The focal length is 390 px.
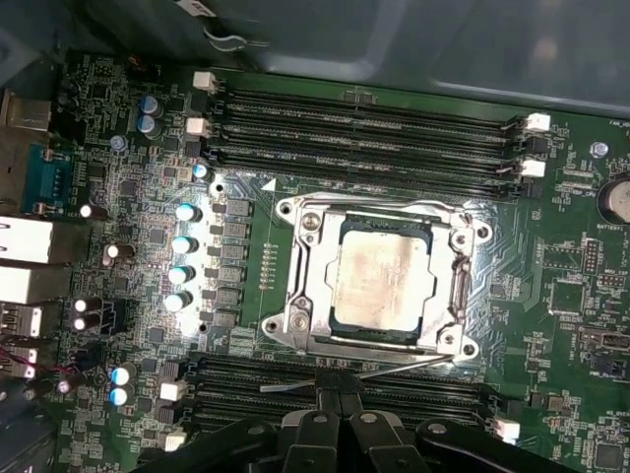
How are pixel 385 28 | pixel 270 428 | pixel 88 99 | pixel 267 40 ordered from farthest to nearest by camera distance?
1. pixel 88 99
2. pixel 267 40
3. pixel 385 28
4. pixel 270 428

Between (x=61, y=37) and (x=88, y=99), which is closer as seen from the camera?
(x=61, y=37)

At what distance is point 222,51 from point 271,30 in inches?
1.13

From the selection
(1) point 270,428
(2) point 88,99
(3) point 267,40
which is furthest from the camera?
(2) point 88,99

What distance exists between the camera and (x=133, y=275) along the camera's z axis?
185 mm

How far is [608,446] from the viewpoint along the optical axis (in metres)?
0.188

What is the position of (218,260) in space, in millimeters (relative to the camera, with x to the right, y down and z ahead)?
(-45, 9, 185)

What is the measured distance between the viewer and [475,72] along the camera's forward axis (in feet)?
0.545

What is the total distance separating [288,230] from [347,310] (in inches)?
1.84

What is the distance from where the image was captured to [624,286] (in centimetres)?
18.9

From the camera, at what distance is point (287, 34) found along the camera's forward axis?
0.159 m

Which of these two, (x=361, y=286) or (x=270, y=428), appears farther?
(x=361, y=286)

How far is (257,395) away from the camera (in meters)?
0.182

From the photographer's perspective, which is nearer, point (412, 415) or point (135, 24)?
point (135, 24)

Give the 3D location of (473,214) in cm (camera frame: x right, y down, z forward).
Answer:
(7.7, -1.3, 18.7)

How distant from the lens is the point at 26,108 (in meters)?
0.159

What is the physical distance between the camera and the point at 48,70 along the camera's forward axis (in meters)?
0.180

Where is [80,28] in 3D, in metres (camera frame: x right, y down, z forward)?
(-0.096, -0.088, 0.159)

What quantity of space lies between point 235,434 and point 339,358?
0.091 m

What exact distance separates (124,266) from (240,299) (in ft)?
0.188

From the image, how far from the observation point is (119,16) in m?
0.149

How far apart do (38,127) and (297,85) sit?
4.44 inches

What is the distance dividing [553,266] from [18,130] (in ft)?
0.822
